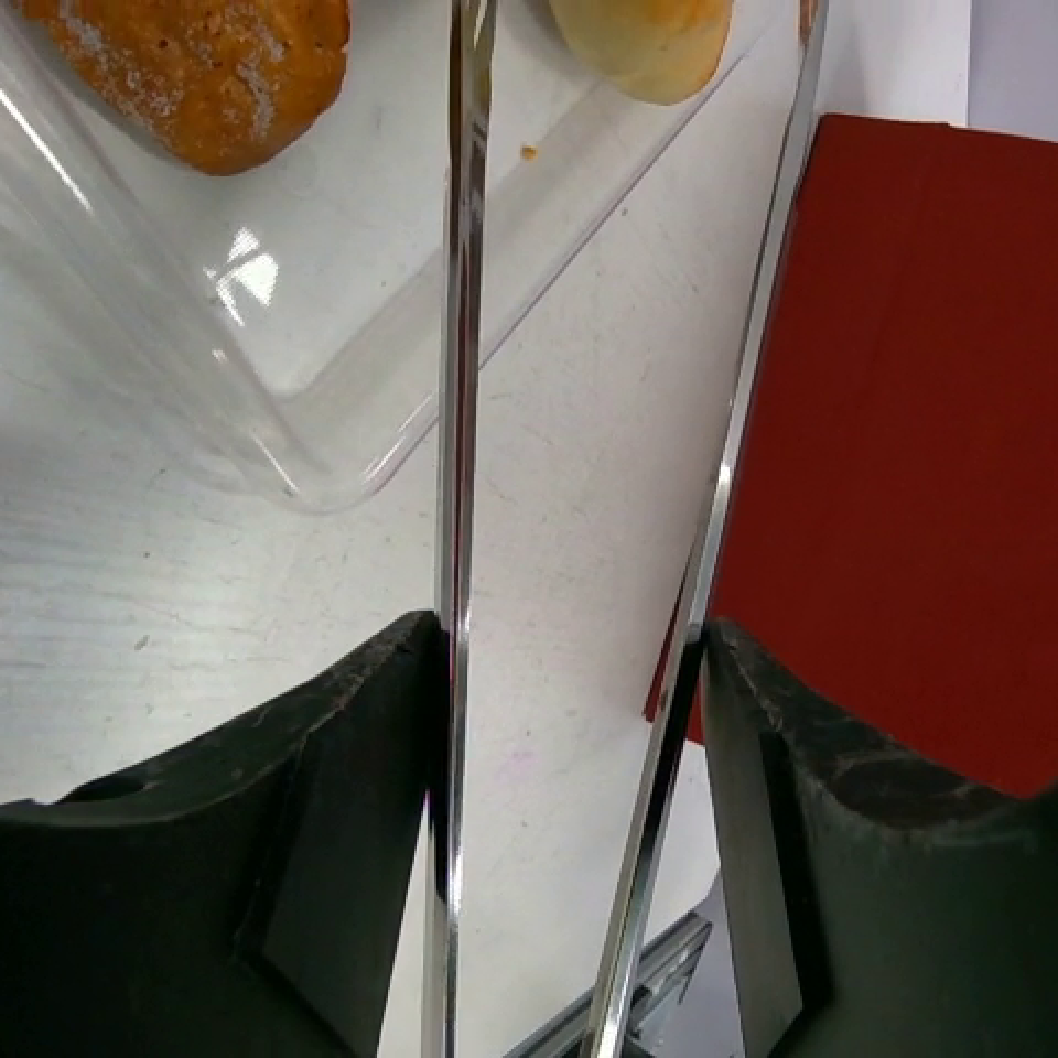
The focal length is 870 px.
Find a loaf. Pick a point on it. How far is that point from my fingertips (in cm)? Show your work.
Where the fingertips would meet: pixel (569, 634), depth ≈ 14.9 cm
Loaf: pixel (657, 49), depth ≈ 19.8 cm
Ahead = object depth − fingertip depth = 19.8 − 14.9 = 4.9 cm
Right of the fingertips ≈ 1.9 cm
Down from the fingertips ≈ -12.9 cm
Total distance = √(ahead² + right² + down²) = √(4.9² + 1.9² + (-12.9)²) = 13.9 cm
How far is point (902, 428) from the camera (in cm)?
38.5
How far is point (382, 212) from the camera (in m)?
0.19
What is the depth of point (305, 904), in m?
0.08
